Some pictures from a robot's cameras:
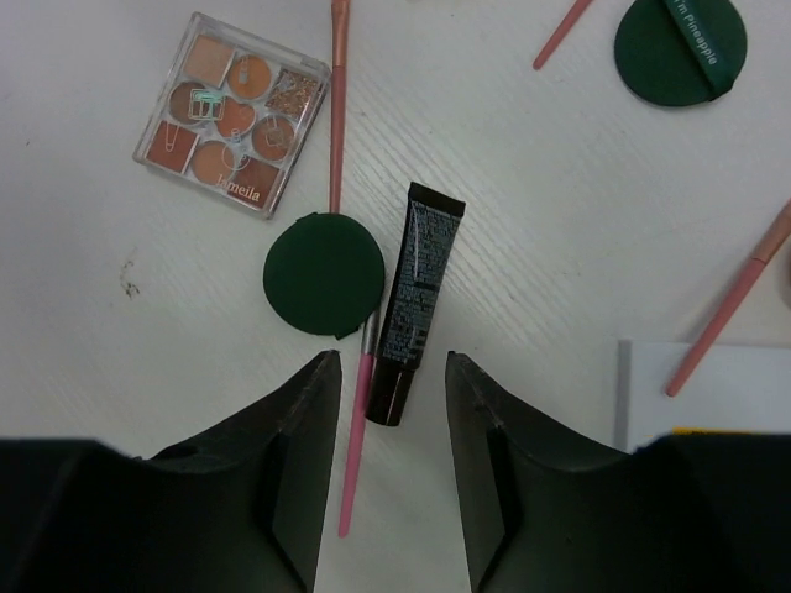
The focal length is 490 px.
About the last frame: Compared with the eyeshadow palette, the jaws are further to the right in the image.
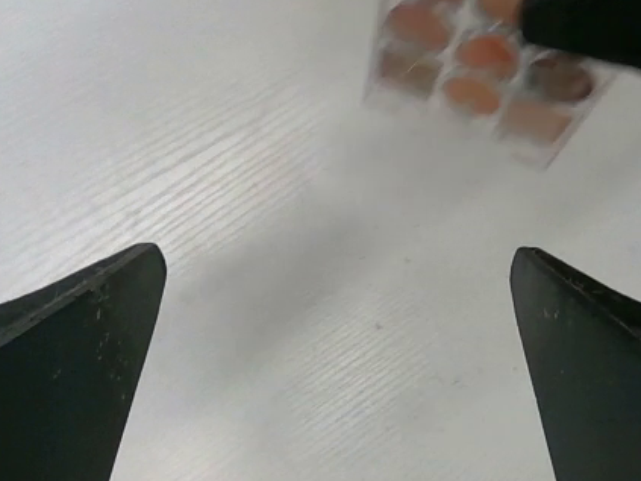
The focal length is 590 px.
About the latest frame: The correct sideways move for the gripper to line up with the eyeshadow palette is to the right.
